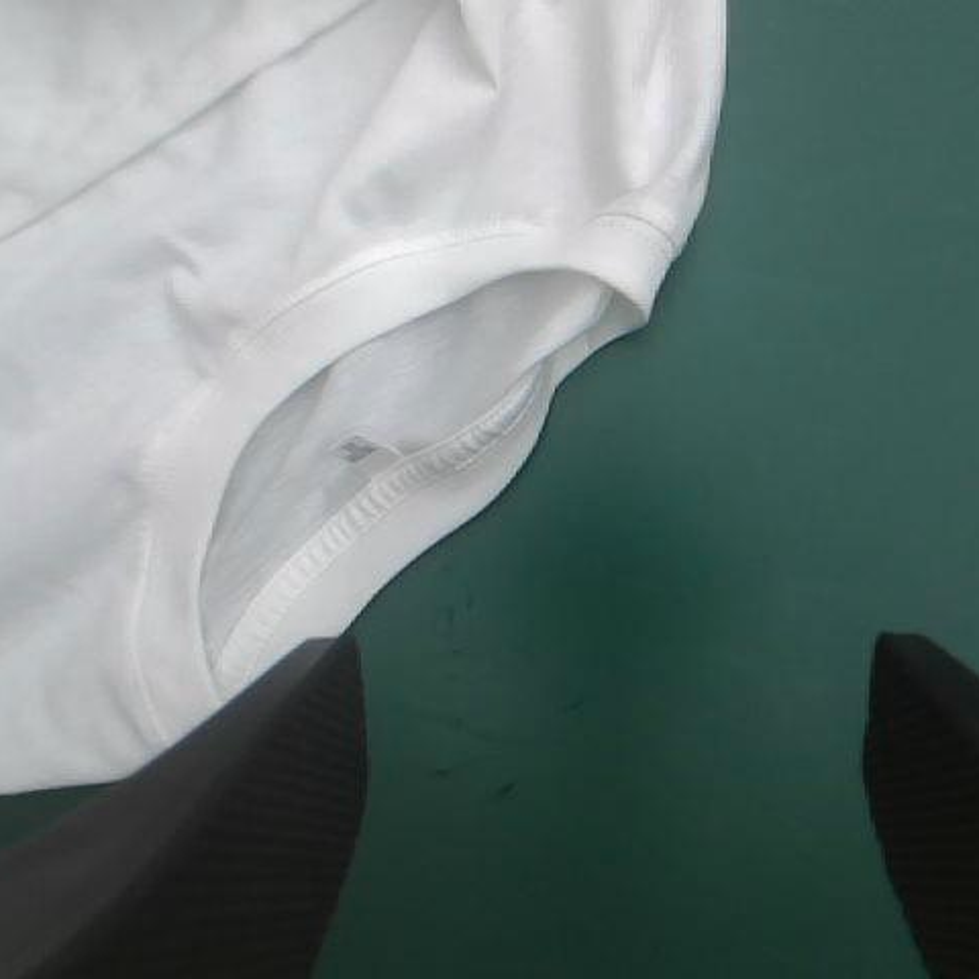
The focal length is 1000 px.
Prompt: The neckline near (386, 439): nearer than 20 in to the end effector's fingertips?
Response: Yes.

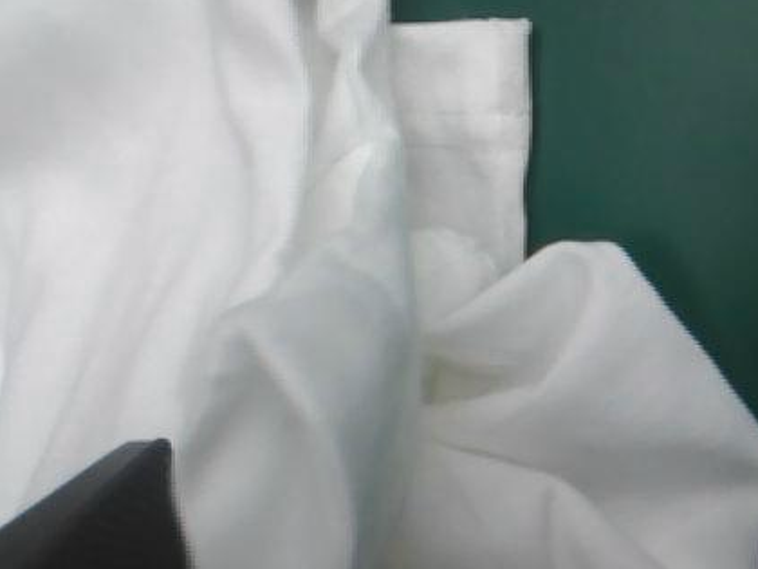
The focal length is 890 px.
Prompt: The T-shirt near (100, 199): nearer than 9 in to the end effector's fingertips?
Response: Yes.

